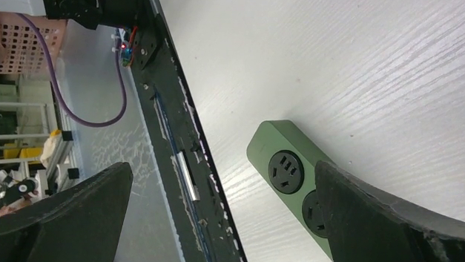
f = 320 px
1. Could you tell me how far to the left or right the green socket strip at (284, 154) is from the fingers? Report lengths in m. Digits only. Count right as positive.
0.051
2. how far ahead along the gripper direction is the green socket strip at (284, 154)
Report lengths in m. Digits only.
0.071
